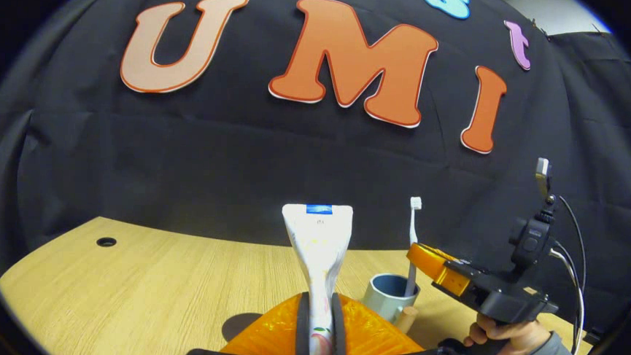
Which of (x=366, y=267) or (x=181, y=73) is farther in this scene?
(x=366, y=267)

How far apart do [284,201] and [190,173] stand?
0.810 ft

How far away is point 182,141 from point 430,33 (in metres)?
0.73

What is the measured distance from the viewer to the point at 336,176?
1.895 ft

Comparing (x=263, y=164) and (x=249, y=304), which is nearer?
(x=249, y=304)

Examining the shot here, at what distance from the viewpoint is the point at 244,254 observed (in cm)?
53.0

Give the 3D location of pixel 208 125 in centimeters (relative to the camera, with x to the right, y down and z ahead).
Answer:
(-24.1, -13.6, 48.0)

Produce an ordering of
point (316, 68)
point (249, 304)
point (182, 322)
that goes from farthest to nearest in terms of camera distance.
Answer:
point (316, 68), point (249, 304), point (182, 322)

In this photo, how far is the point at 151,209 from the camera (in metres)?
0.51

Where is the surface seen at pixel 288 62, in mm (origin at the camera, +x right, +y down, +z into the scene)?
(-61, -295, 464)

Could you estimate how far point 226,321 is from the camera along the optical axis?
28.9 centimetres

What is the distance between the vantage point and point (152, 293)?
293 millimetres

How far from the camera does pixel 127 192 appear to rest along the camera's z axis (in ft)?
1.58

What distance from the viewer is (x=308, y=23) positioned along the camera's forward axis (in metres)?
0.43

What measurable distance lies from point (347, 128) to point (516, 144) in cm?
72.8

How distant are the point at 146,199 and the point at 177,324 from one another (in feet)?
1.31

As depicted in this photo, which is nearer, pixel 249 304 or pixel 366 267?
pixel 249 304

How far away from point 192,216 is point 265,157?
263 mm

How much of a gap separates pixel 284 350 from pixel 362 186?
559 millimetres

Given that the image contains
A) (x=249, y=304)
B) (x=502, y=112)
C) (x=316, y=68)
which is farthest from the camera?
(x=502, y=112)

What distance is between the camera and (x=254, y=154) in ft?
1.71

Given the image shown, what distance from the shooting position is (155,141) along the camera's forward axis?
0.46 m

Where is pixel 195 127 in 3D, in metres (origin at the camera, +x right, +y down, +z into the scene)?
(-0.273, -0.134, 0.474)
